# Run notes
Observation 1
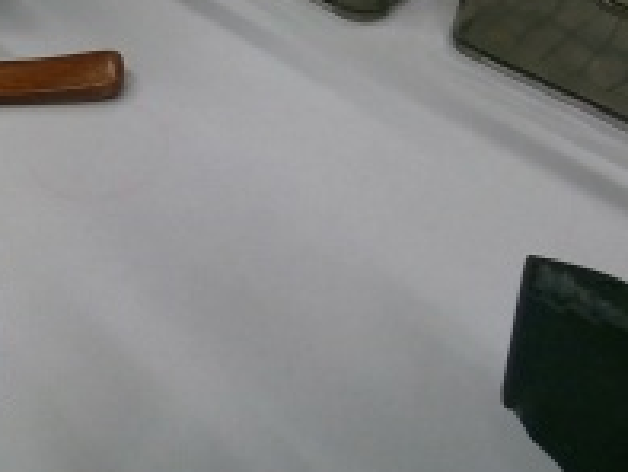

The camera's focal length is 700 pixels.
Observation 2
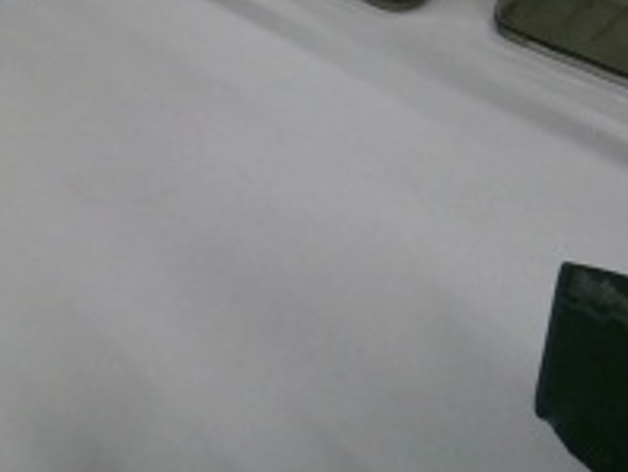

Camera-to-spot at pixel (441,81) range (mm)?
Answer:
approx. 204 mm
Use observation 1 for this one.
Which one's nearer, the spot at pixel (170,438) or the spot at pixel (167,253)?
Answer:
the spot at pixel (170,438)
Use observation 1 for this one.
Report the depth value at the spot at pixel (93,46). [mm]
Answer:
approx. 213 mm
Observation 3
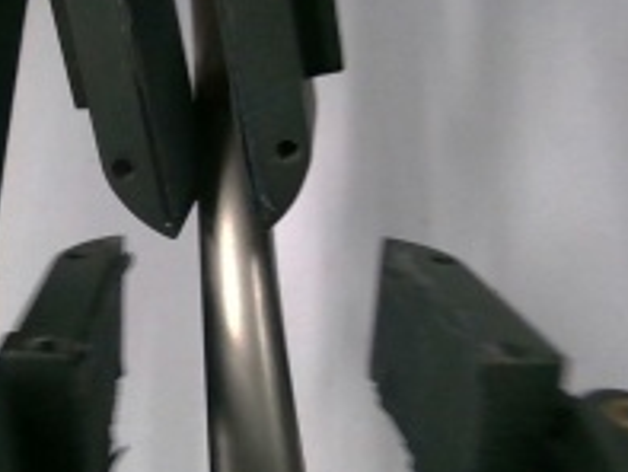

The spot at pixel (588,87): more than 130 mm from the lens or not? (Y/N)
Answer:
Y
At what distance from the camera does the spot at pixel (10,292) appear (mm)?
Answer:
approx. 180 mm
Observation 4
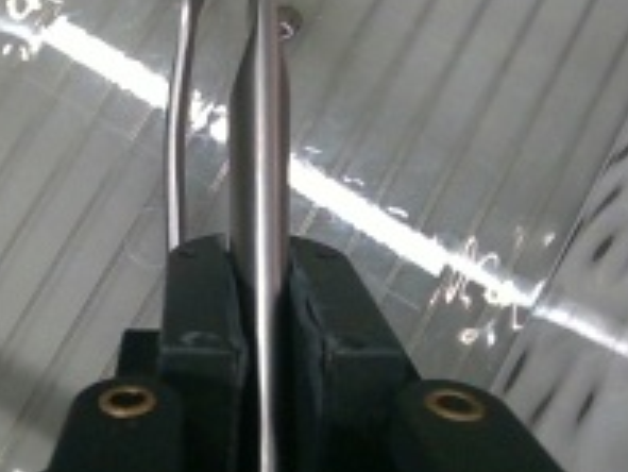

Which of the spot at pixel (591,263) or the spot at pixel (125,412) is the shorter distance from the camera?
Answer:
the spot at pixel (125,412)
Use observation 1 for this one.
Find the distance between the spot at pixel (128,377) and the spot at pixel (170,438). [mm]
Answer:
approx. 16 mm
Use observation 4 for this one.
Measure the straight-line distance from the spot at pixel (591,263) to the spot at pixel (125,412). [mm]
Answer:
approx. 109 mm
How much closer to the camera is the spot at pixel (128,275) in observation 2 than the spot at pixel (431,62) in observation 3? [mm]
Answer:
30 mm
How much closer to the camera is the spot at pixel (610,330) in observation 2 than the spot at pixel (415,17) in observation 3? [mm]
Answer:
104 mm
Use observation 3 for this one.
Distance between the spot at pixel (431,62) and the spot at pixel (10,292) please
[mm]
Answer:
approx. 127 mm
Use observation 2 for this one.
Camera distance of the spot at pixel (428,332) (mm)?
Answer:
approx. 151 mm
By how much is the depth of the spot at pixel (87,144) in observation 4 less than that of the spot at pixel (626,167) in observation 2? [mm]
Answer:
41 mm
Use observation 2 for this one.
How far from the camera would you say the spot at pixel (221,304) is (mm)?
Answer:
approx. 153 mm
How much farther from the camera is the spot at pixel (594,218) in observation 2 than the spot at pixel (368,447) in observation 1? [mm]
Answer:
33 mm
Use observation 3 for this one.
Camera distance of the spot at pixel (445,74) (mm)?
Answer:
approx. 184 mm
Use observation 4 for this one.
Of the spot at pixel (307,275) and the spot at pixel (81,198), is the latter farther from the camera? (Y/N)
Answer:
Y
